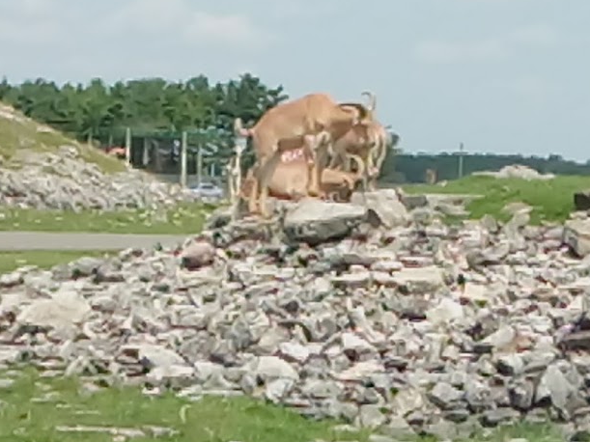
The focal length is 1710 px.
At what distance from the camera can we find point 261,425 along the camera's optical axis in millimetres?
11223

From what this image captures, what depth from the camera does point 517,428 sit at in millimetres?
10971

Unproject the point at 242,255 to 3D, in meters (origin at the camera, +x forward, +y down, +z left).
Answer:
(19.24, 0.38, 0.58)

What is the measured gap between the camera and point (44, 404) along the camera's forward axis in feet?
40.0

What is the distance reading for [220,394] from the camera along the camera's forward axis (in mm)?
12569

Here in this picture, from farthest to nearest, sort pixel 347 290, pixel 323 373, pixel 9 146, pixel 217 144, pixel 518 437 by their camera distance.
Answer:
pixel 217 144, pixel 9 146, pixel 347 290, pixel 323 373, pixel 518 437

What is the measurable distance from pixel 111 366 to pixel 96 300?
274 centimetres

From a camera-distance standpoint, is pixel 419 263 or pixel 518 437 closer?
pixel 518 437

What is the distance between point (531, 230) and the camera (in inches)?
794

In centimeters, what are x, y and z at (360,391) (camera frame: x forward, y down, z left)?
(1225, 122, -47)

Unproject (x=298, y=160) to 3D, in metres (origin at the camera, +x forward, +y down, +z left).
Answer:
(22.60, -0.80, -0.05)

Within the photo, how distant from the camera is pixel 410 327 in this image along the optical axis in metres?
14.6

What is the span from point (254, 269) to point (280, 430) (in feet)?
22.5

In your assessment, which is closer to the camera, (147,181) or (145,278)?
(145,278)

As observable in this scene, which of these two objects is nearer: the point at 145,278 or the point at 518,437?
the point at 518,437

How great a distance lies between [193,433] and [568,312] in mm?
4759

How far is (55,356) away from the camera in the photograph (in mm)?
14386

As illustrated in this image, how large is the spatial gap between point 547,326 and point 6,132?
38.5m

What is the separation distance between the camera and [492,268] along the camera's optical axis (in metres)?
17.3

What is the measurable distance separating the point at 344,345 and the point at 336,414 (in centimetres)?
223

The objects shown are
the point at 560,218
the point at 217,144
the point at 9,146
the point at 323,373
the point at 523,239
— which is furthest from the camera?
the point at 217,144

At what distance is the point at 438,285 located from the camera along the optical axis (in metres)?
16.2

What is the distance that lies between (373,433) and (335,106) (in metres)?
11.9
